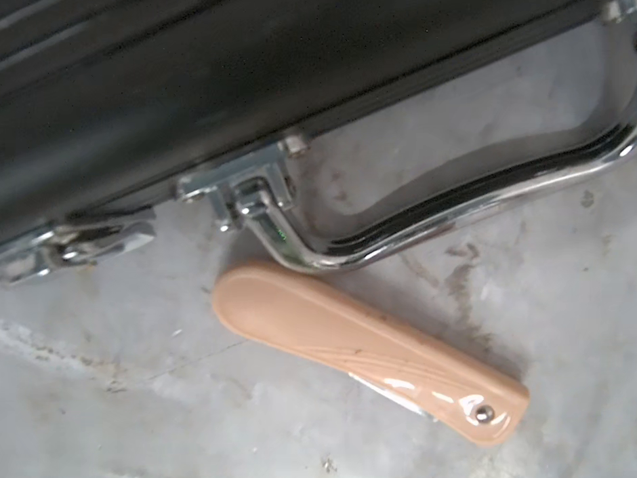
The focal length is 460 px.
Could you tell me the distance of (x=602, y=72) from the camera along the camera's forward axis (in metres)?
0.123

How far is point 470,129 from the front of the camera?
0.426 feet

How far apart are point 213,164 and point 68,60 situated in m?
0.034

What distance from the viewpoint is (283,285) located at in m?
0.134

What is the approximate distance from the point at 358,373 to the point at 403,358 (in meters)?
0.014

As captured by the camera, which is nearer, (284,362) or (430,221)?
(430,221)

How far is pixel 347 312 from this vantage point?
0.435 feet

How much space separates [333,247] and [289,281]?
0.63 inches

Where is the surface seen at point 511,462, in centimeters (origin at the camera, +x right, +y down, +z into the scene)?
(6.4, 6.9, 14.0)

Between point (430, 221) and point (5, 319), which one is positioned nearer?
point (430, 221)

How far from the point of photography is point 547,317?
0.133 meters

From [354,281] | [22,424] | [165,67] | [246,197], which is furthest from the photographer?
[22,424]

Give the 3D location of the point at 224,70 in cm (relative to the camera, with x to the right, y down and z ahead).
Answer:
(-1.4, -2.4, 7.5)

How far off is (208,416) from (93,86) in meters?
0.107

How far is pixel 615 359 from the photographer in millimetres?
131

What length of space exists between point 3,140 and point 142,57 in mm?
27

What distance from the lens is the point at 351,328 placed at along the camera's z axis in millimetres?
133

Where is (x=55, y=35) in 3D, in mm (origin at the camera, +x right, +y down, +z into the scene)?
(-40, -29, 79)

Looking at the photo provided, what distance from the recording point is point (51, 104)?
8.0 centimetres

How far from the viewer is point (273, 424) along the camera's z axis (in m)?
0.150

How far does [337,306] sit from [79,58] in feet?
0.270

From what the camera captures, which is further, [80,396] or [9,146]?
[80,396]

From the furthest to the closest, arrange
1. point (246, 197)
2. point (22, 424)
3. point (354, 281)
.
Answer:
point (22, 424) > point (354, 281) > point (246, 197)
